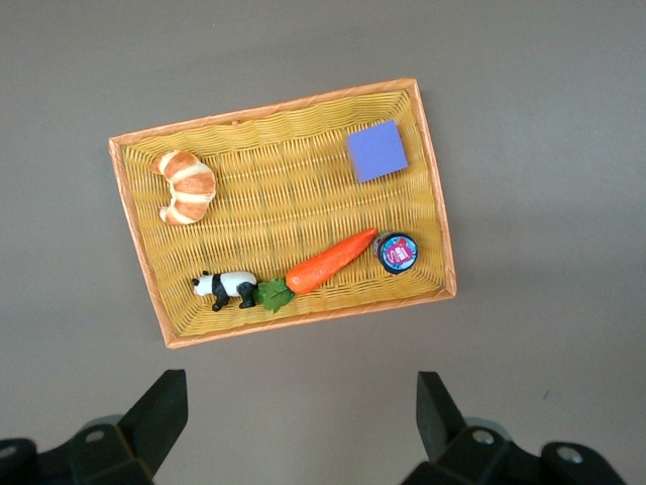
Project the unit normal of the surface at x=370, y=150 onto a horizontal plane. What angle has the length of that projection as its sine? 1°.
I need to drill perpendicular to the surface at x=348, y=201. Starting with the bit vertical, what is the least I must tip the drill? 2°.
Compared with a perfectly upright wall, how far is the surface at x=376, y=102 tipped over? 27°.
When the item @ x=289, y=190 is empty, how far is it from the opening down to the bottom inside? 6.3cm.
